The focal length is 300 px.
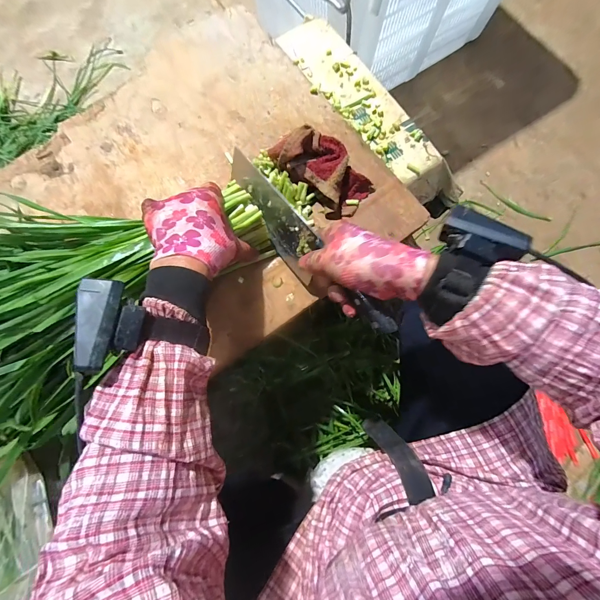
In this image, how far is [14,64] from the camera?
3.196 feet

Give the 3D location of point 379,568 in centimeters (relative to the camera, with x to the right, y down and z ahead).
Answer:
(5.6, 19.1, 21.3)

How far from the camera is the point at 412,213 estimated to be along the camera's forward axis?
0.422m

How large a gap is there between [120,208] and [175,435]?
13.69 inches

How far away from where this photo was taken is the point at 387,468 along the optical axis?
0.364 meters

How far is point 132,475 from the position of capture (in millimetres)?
199

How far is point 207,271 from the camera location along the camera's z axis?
274mm

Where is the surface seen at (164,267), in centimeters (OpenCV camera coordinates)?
(-12.1, -2.9, 26.8)

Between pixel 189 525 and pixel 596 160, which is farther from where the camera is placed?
pixel 596 160

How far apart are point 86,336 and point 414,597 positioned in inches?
10.70

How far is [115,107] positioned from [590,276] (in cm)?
120.0

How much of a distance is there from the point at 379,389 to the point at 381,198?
1.363 ft

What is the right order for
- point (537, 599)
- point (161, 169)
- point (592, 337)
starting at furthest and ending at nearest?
point (161, 169), point (592, 337), point (537, 599)

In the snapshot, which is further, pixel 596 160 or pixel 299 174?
pixel 596 160

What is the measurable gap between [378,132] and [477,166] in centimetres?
59.6

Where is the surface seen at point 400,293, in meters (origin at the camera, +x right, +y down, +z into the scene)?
(0.094, -0.006, 0.281)

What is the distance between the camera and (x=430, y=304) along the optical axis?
10.58 inches

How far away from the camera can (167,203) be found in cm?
30.8

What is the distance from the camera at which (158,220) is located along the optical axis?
0.301 m

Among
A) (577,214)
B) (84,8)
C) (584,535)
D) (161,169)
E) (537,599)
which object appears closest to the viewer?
(537,599)

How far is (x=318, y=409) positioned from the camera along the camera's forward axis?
0.620 metres

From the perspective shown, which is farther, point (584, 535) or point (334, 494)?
point (334, 494)

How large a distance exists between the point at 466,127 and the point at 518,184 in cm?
23.4
